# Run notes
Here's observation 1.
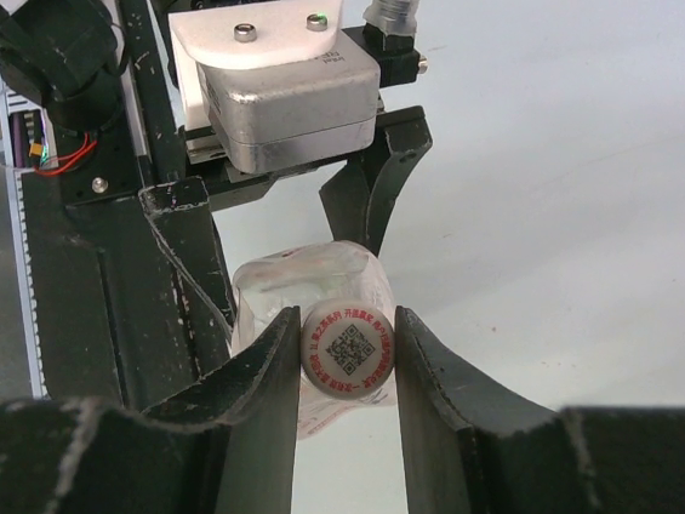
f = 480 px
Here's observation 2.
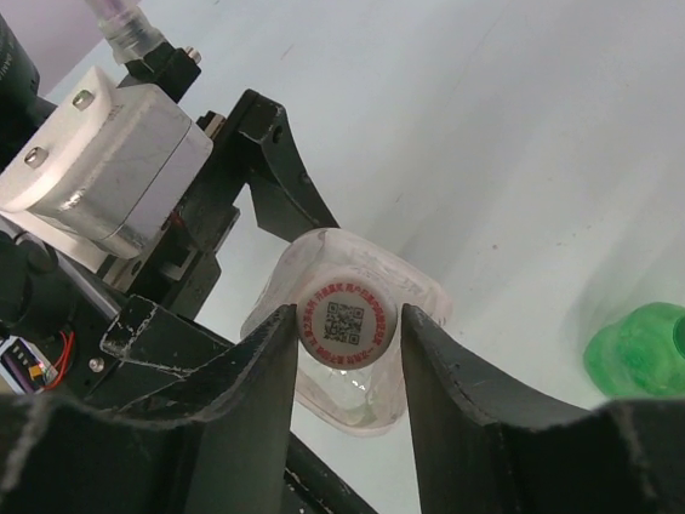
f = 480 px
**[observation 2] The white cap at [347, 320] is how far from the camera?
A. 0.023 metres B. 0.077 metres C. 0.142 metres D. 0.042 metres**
C.

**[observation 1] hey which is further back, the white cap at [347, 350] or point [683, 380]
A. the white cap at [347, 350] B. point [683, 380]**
B.

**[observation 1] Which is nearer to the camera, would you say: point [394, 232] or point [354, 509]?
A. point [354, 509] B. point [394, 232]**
A.

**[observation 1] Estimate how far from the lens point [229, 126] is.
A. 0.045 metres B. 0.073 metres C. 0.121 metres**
C.

